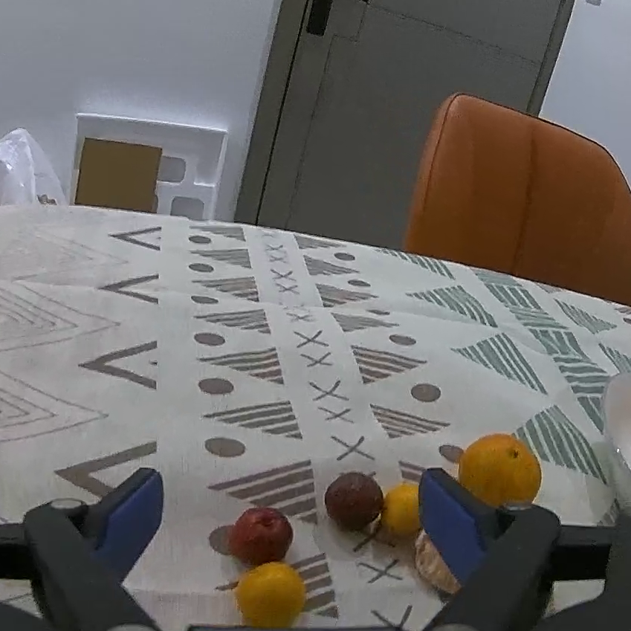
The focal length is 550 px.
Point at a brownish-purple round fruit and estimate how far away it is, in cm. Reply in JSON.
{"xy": [354, 502], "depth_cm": 22.6}
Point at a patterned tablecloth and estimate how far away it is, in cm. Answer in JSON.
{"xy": [1, 363], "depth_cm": 26.5}
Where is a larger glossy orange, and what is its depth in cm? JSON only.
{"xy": [499, 469], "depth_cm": 24.7}
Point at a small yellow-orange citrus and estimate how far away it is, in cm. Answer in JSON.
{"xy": [271, 594], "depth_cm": 17.9}
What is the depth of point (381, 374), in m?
0.33
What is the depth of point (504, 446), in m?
0.25
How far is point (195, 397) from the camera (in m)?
0.28
